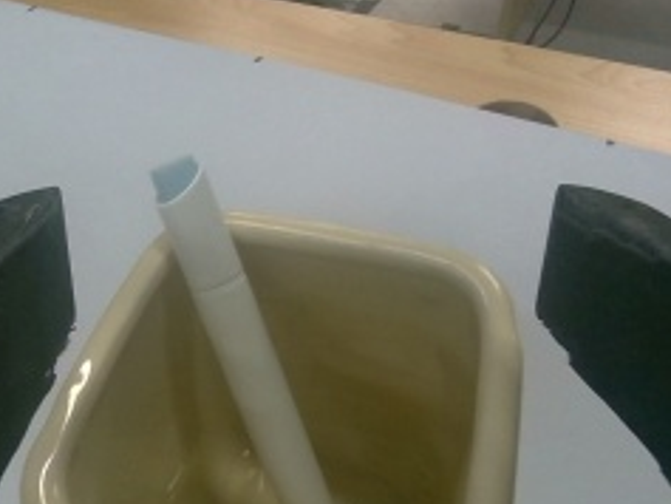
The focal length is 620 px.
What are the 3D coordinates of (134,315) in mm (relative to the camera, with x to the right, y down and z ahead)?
(-43, 13, 127)

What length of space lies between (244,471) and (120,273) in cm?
12.1

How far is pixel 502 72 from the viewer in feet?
1.277

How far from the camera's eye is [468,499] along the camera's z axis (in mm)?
103

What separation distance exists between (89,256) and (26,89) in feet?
0.513

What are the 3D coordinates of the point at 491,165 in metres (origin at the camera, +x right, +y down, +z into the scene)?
(0.074, -0.042, 0.308)

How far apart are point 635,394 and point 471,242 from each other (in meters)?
0.189

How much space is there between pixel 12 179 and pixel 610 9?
1640 mm

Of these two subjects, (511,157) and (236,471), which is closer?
(236,471)

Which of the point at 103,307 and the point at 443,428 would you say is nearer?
the point at 443,428

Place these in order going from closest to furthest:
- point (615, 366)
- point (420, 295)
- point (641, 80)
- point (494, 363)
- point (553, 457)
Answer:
point (615, 366)
point (494, 363)
point (420, 295)
point (553, 457)
point (641, 80)

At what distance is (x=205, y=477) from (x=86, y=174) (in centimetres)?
19.5

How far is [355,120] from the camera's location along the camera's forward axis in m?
0.331

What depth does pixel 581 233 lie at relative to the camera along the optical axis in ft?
0.310

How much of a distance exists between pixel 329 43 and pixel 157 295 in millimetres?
323

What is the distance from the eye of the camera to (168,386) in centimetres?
14.7

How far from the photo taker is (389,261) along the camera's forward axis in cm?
13.6

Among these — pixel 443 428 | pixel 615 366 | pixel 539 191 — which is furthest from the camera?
pixel 539 191

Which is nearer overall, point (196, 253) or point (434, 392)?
point (196, 253)

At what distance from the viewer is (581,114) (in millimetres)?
360

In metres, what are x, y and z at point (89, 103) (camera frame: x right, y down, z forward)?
(-0.147, -0.089, 0.350)

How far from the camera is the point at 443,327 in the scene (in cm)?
14.0

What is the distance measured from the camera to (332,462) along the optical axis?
0.641 ft
